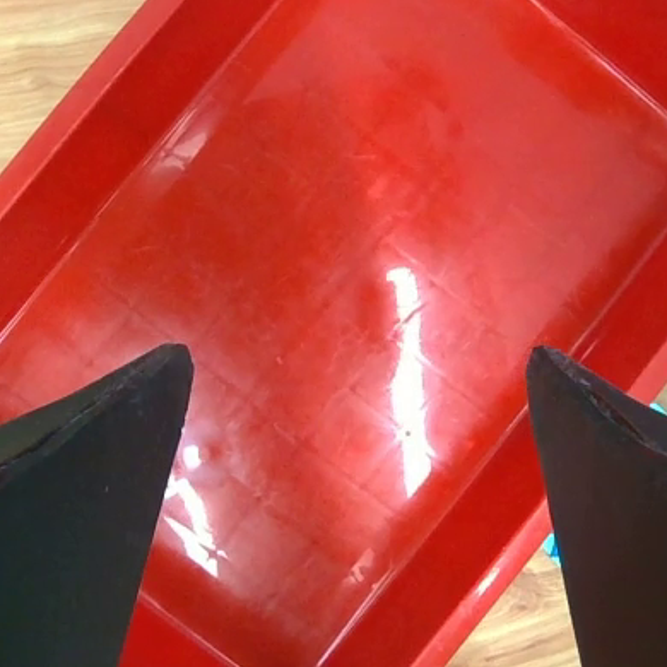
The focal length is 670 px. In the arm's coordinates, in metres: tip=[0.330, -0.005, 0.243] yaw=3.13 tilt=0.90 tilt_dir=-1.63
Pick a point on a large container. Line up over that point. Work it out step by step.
Large container: pixel (421, 130)
Going straight down, the gripper lands at: (347, 325)
Error right in the picture ≈ 0.041 m
Error up in the picture ≈ 0.109 m
Picture right, in the arm's axes = (cos(yaw), sin(yaw)) = (cos(3.13), sin(3.13)) = (-1.000, 0.012)
Picture up, in the arm's axes = (-sin(yaw), cos(yaw)) = (-0.012, -1.000)
Move = error right × picture right + error up × picture up = 0.041 × (-1.000, 0.012) + 0.109 × (-0.012, -1.000) = (-0.042, -0.109) m
Goal = tip + move = (0.330, -0.005) + (-0.042, -0.109) = (0.288, -0.114) m
Length of the move = √((-0.042)² + (-0.109)²) = 0.117 m
Lined up before the move (within 0.02 m)? 0.117 ≥ 0.02, so no
